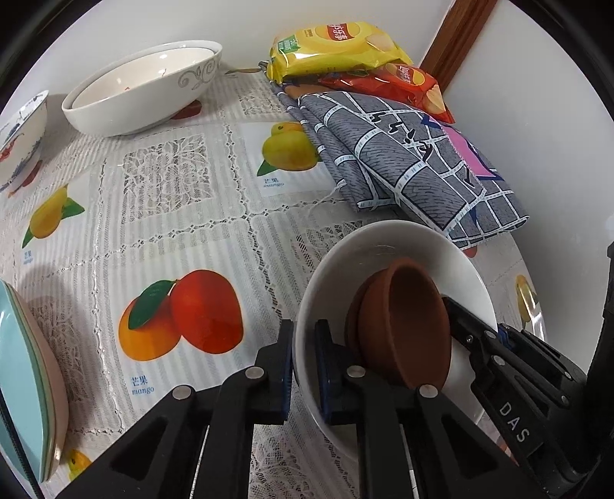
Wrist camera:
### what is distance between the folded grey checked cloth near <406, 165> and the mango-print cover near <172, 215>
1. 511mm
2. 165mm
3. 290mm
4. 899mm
2

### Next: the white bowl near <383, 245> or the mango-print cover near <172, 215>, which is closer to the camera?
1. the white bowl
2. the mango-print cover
1

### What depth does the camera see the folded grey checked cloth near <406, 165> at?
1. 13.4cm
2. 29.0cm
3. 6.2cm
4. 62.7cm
1

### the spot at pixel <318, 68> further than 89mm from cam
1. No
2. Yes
2

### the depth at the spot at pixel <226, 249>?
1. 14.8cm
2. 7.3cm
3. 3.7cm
1

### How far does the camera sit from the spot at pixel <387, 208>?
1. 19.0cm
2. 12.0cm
1

